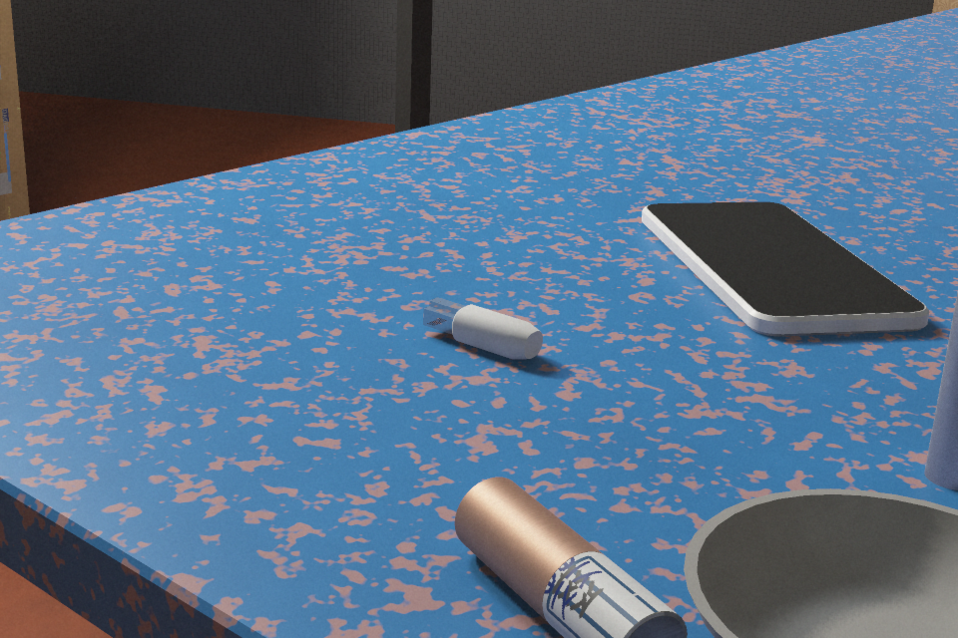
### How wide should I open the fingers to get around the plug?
Best guess: 14 millimeters.

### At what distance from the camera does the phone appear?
548 millimeters from the camera.

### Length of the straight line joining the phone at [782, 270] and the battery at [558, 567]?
Approximately 276 millimeters.

